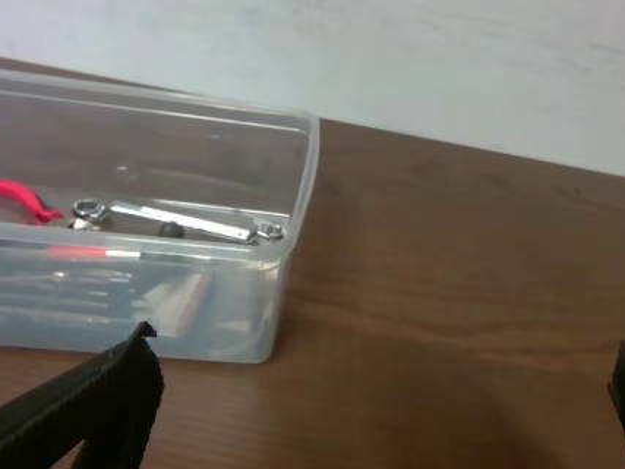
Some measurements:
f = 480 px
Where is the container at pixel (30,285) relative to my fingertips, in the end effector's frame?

18.0 centimeters to the left; 6.6 centimeters down; 12.8 centimeters forward

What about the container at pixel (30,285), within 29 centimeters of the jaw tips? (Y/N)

Y

